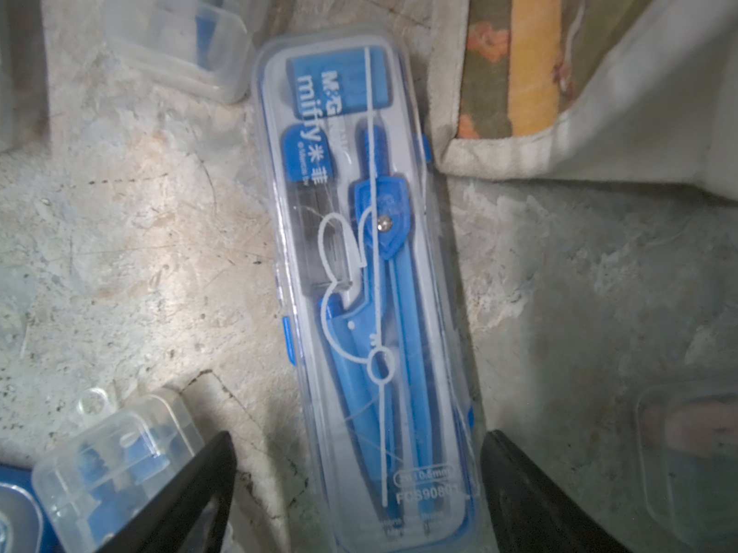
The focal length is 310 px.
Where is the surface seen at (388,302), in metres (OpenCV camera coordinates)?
(0.006, 0.008, 0.100)

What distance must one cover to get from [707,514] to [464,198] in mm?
145

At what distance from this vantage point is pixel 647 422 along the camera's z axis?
0.405 feet

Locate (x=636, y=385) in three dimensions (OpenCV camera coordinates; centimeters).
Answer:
(9.9, 3.8, 12.3)

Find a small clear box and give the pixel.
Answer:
(115, 454)

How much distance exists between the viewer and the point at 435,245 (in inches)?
4.09

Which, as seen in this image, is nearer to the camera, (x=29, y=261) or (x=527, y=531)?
(x=527, y=531)

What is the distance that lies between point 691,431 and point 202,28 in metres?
0.226

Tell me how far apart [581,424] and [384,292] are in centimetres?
9.0

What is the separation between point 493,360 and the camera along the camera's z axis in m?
0.118

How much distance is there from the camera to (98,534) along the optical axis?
0.092 meters

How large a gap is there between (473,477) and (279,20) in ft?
0.532

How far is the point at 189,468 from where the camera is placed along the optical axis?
3.01 inches

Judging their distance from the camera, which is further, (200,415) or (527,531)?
(200,415)

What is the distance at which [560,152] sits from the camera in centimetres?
9.5

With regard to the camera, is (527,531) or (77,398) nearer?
(527,531)

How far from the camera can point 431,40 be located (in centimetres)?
11.3

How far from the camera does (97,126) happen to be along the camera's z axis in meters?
0.105
